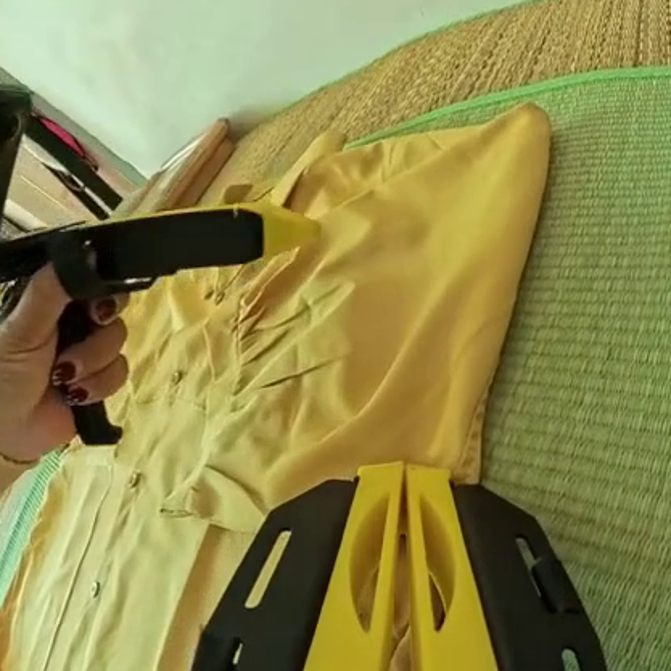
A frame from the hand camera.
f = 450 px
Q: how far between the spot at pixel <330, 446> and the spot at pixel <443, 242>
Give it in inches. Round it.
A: 7 in
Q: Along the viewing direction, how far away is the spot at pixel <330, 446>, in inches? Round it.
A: 10 in
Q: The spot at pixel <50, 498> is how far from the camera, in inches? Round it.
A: 26 in
